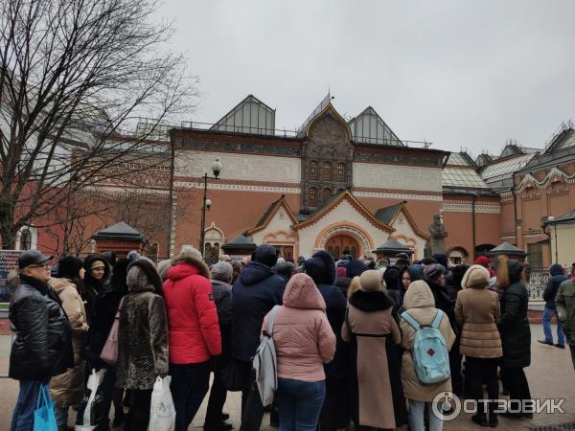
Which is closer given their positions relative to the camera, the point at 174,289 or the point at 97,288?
the point at 174,289

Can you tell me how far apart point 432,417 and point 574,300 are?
3309mm

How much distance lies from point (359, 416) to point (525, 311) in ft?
9.96

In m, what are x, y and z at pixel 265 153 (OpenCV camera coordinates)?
(-1.43, -4.10, 27.95)

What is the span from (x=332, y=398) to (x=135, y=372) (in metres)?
2.15

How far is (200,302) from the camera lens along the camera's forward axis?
4.25m

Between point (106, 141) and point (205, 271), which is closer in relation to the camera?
point (205, 271)

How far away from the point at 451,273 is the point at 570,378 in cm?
309

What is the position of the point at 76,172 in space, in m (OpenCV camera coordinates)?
(-5.06, -1.02, 10.09)

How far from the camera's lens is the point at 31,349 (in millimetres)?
4047

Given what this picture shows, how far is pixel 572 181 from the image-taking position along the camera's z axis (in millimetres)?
28234

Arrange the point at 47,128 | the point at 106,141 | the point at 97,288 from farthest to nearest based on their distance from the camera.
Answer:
1. the point at 106,141
2. the point at 47,128
3. the point at 97,288

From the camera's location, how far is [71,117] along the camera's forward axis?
10734mm

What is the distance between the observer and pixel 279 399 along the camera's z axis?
396 cm

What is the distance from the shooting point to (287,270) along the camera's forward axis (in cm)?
608

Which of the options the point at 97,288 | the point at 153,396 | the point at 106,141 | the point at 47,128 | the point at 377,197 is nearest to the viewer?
the point at 153,396

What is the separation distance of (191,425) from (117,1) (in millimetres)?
8938

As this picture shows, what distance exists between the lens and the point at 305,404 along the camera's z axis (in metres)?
3.83

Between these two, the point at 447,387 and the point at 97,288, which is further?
the point at 97,288

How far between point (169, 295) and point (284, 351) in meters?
1.39

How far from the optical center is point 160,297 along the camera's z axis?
4.23 m

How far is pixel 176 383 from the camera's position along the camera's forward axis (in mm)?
4363

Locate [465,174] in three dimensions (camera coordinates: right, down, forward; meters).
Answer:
(16.74, -3.83, 39.69)
